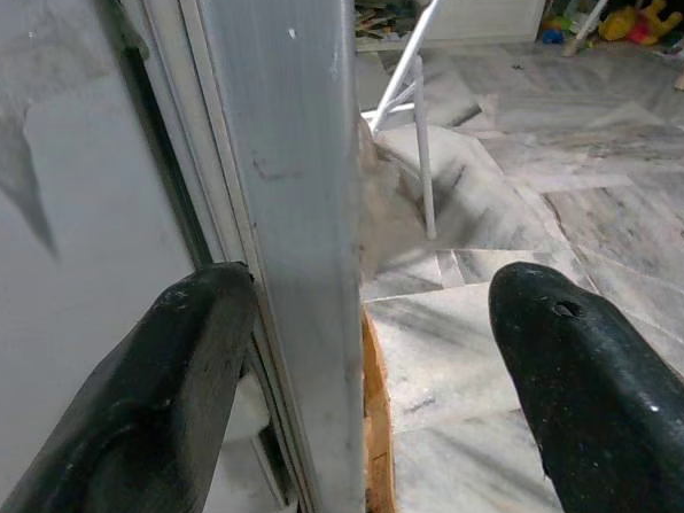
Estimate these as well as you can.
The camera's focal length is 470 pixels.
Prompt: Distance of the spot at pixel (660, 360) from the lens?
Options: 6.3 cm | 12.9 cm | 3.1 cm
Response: 6.3 cm

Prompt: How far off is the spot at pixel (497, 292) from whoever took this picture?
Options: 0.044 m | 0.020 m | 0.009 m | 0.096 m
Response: 0.096 m

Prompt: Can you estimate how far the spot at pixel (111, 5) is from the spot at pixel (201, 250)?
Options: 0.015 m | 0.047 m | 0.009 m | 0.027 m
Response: 0.047 m

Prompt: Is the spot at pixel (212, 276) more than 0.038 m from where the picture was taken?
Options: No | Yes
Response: Yes

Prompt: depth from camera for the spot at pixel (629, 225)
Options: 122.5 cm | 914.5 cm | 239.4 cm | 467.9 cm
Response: 122.5 cm

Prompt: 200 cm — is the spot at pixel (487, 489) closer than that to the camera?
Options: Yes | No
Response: Yes

